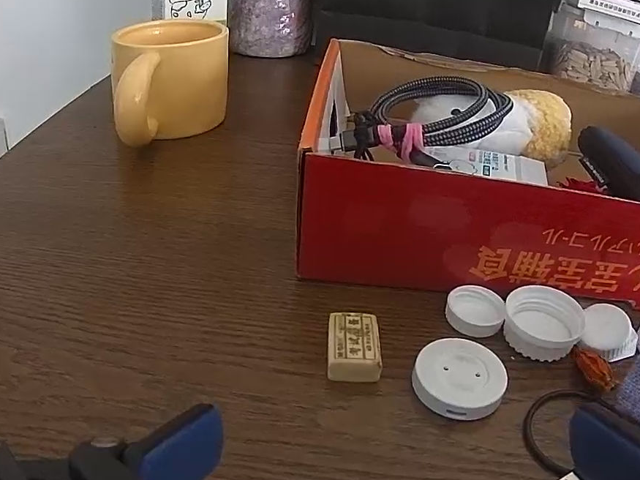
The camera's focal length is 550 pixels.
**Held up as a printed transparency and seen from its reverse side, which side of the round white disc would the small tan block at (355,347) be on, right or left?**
Right.

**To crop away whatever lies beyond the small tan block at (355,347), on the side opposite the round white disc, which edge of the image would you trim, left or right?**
Left.

